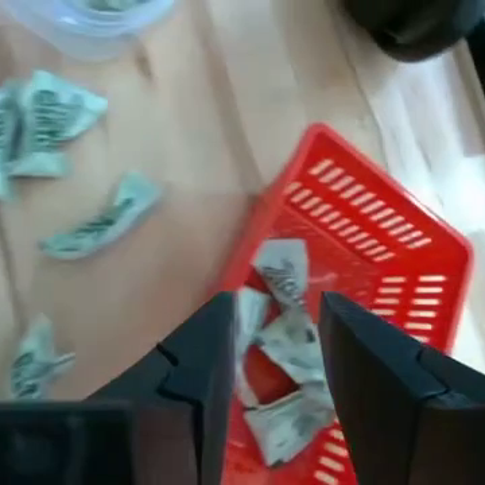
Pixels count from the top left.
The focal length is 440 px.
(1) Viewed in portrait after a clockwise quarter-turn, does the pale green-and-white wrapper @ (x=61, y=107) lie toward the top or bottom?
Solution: top
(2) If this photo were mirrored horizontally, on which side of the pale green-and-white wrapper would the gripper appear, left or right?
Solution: left
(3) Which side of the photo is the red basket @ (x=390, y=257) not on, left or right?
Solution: left
